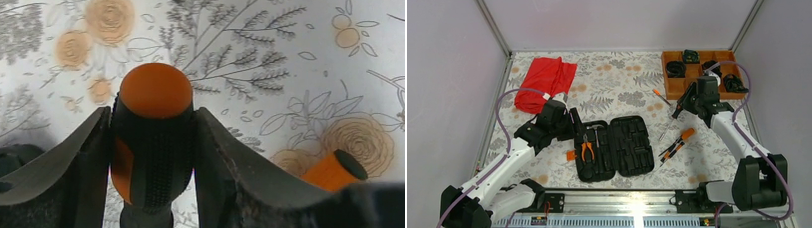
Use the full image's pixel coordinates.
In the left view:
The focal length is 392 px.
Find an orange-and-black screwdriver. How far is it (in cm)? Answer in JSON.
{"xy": [156, 93], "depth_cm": 13.2}
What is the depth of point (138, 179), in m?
0.14
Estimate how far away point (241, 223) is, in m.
0.07
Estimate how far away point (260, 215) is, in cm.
5.5
